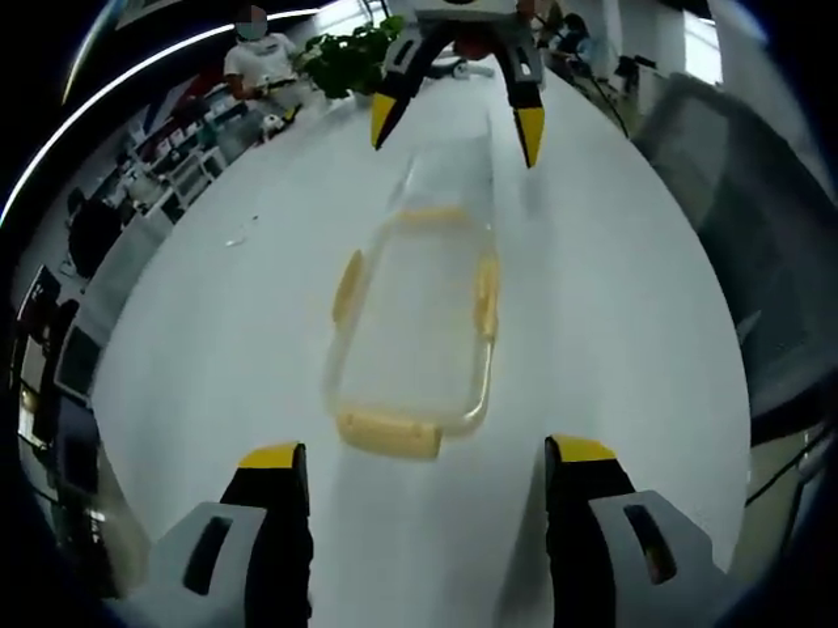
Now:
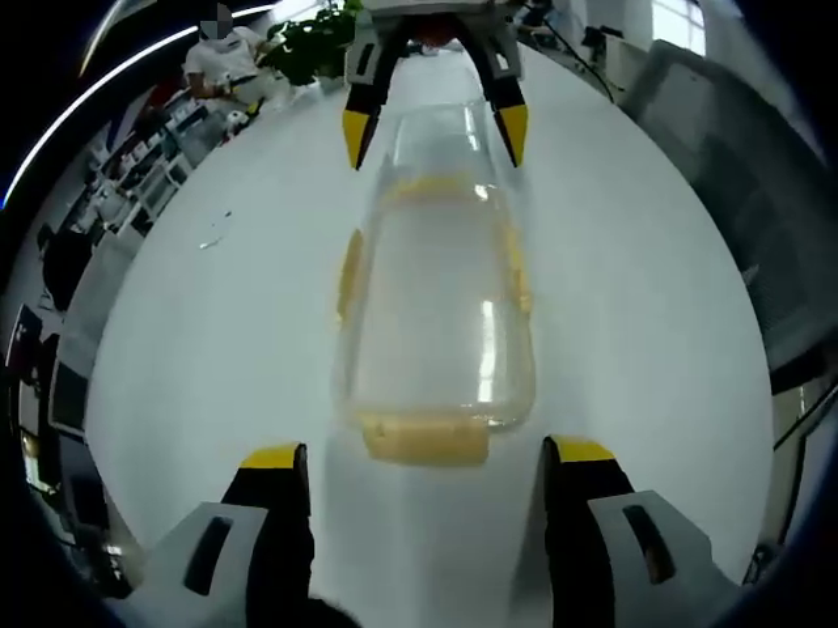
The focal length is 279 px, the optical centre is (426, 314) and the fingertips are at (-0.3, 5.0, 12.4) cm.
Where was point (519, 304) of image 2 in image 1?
[483, 328]
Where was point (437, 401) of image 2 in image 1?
[402, 402]
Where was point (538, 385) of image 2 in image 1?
[493, 398]
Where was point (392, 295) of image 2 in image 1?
[385, 309]
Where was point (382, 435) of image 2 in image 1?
[351, 423]
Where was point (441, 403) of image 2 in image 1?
[406, 404]
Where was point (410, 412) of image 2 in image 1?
[379, 408]
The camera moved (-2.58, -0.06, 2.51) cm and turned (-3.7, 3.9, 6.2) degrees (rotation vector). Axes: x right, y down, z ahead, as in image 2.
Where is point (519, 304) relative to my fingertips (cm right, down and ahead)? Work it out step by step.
Same point in image 1: (483, 328)
Lens distortion: small
Without the rotation = (483, 328) rotated by (3.7, -3.9, -6.2) degrees = (464, 305)
Parallax in x = 464 - 519 = -55 px
Pixels from centre = 464 - 426 = 38 px
Depth = (focal length * move right - pixels from centre * move ahead) / parallax = (279 * (-2.58) - 38 * 2.51) / (-55) = (-719.82 - 95.38) / (-55) = -815.2 / (-55) = 14.8 cm
Right of the camera ~ 5.1 cm
Down from the camera ~ -0.6 cm
Offset = (right, down, depth) - fingertips = (5.1, -0.6, 14.8) - (-0.3, 5.0, 12.4) = (5.4, -5.6, 2.4) cm
Would closing now pinch that exact spot? no
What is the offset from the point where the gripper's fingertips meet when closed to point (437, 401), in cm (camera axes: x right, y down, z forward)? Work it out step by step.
Same point in image 1: (402, 402)
Lens distortion: small
Without the rotation = (402, 402) rotated by (3.7, -3.9, -6.2) degrees = (392, 386)
Parallax in x = 392 - 437 = -45 px
Pixels from centre = 392 - 426 = -34 px
Depth = (focal length * move right - pixels from centre * move ahead) / parallax = (279 * (-2.58) - (-34) * 2.51) / (-45) = (-719.82 - (-85.34)) / (-45) = -634.48 / (-45) = 14.1 cm
Right of the camera ~ 0.6 cm
Down from the camera ~ 4.6 cm
Offset = (right, down, depth) - fingertips = (0.6, 4.6, 14.1) - (-0.3, 5.0, 12.4) = (0.9, -0.4, 1.7) cm
Would closing now pinch that exact spot? no
